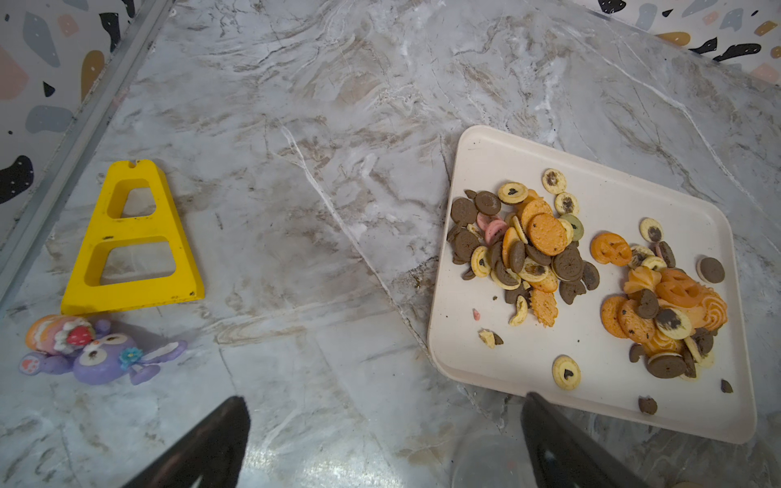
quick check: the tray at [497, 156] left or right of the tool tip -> right
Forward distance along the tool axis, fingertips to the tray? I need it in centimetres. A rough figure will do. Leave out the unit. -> 28
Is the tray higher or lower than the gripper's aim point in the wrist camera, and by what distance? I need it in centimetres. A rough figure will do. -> up 4
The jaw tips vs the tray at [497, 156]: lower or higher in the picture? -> lower
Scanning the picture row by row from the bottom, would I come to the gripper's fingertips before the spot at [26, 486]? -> no
